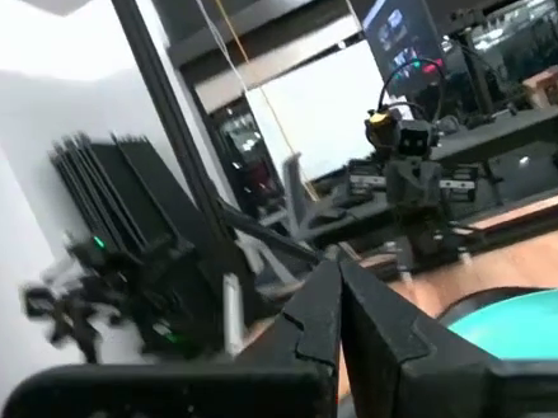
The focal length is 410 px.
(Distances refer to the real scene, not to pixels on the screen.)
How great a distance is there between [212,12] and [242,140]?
42.35 inches

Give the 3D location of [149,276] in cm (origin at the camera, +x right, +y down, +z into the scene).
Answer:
(-27.1, 14.2, 88.1)

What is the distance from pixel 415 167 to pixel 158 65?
0.506 metres

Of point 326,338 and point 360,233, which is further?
point 360,233

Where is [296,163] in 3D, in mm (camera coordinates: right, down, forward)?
(106, -265, 2379)

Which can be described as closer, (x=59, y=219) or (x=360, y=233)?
(x=360, y=233)

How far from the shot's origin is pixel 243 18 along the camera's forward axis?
128.87 inches

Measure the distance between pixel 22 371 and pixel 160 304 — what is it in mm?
2879

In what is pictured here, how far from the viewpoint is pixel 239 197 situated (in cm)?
388.8

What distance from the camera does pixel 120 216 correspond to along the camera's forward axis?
2.912 metres

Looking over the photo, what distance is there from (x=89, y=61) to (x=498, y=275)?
369.0cm

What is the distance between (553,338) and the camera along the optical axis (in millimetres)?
401

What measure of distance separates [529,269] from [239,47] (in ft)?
10.461

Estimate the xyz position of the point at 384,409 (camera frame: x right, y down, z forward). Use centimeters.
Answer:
(1.7, 3.3, 6.6)

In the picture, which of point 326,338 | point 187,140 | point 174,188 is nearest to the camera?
point 326,338

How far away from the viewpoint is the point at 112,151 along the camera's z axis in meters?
3.040

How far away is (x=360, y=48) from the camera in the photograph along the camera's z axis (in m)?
3.142

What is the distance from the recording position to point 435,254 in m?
0.724

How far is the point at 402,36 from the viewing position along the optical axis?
1.290 m

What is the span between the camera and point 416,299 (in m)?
0.640

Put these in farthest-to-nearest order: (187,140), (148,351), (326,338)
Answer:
(148,351), (187,140), (326,338)

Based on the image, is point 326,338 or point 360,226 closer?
point 326,338

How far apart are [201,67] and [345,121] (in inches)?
54.65
